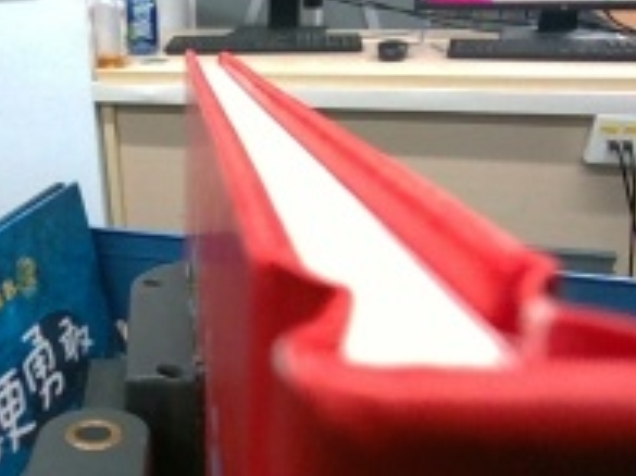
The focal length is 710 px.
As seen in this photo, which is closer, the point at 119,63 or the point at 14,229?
the point at 14,229

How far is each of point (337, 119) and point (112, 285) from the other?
3.671 feet

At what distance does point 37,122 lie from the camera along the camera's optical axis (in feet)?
4.748

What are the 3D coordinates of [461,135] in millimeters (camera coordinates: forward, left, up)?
(1399, -253, 187)

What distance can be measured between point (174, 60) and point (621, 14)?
0.988m

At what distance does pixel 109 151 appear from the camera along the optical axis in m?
1.462

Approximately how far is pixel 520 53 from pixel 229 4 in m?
0.777

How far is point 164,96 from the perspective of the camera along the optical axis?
54.72 inches

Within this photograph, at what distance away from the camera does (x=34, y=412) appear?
0.844 ft

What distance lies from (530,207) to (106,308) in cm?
122.0

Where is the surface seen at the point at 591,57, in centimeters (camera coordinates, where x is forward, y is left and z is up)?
(150.2, -50.6, 34.2)

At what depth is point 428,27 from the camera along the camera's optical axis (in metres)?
1.816

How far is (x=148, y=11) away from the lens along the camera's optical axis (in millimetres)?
1498

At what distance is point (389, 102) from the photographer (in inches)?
53.97

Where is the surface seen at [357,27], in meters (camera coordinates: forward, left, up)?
(1.855, -0.086, 0.523)

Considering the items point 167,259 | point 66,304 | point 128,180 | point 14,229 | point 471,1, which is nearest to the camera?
point 14,229

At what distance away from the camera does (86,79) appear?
1405mm

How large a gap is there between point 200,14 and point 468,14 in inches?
26.68

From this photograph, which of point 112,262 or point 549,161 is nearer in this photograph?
point 112,262

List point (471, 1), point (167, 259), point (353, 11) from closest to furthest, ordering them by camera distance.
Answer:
1. point (167, 259)
2. point (471, 1)
3. point (353, 11)

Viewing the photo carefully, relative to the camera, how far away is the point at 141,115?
1.431m

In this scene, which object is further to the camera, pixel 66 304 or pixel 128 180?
pixel 128 180

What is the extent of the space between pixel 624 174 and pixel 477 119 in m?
0.272
